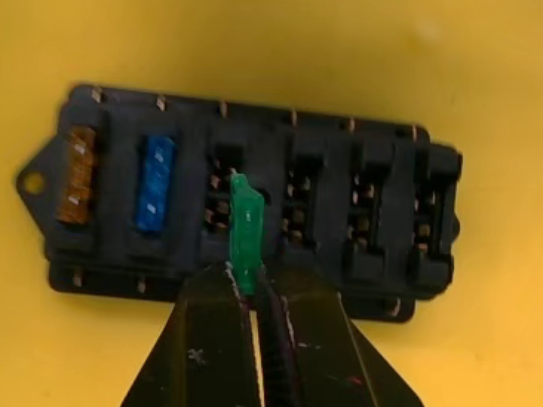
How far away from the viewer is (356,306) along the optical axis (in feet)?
0.493

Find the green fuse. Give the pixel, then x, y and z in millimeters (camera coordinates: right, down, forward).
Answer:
(245,235), at (-5, 6, 102)

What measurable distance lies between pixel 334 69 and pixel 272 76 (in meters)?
0.018

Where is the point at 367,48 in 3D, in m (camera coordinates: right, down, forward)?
(0.026, -0.043, 0.167)

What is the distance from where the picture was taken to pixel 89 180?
0.124 m

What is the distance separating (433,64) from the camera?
171 millimetres

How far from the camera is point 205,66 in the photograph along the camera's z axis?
15.6 cm

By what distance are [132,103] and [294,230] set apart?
4.9cm

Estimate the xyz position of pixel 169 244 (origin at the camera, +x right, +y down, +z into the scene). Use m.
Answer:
(-0.023, 0.009, 0.129)

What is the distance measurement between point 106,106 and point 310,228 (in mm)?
54

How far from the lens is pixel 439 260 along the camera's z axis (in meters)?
0.135

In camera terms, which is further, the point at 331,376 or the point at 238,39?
the point at 238,39

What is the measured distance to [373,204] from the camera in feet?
0.454

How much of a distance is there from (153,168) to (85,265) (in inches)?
1.06

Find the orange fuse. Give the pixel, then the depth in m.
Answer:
(76, 176), 0.122 m

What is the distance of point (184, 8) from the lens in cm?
15.5

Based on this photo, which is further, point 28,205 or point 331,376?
point 28,205

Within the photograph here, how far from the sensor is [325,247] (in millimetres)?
134
